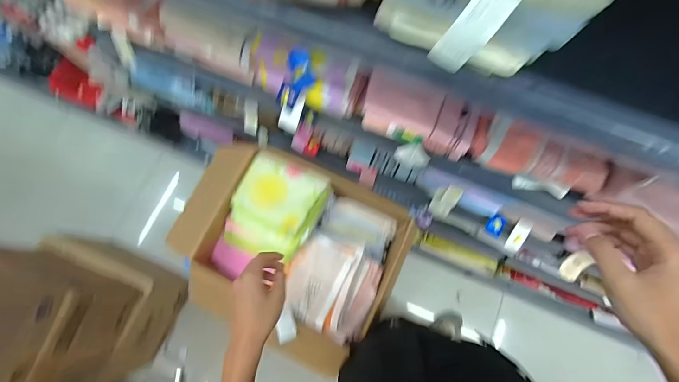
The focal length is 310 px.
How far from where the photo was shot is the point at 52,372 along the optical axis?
833 mm

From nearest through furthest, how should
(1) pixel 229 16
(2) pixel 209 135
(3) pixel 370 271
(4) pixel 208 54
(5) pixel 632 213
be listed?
(5) pixel 632 213, (1) pixel 229 16, (4) pixel 208 54, (3) pixel 370 271, (2) pixel 209 135

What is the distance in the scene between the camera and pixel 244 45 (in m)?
0.54

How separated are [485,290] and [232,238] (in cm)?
117.5

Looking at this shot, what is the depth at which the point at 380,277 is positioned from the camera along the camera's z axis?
690mm

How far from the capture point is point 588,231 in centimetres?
32.3

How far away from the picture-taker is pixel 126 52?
0.70 meters

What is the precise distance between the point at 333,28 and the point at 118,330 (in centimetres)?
116.8

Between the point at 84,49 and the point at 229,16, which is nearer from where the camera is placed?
the point at 229,16

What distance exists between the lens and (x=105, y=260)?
120.0 centimetres

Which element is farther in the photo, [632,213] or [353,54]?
[353,54]

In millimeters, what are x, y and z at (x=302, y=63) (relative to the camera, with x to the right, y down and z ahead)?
(-61, -212, 512)

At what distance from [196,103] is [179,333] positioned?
1.04 meters

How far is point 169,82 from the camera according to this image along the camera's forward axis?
2.551 feet

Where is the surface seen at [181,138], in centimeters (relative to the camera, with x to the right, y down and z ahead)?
(-72.6, -23.9, 141.5)

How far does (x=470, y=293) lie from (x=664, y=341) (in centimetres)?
122.5

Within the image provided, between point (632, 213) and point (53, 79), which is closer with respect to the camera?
point (632, 213)

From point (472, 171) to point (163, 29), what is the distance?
2.146 feet

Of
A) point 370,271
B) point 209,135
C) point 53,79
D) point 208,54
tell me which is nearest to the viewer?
point 208,54

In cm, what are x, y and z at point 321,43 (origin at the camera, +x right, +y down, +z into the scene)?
(-2.8, -22.5, 47.2)

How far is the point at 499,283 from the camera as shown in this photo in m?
1.31

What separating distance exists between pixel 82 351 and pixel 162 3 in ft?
3.26

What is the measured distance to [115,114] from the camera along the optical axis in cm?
143.4
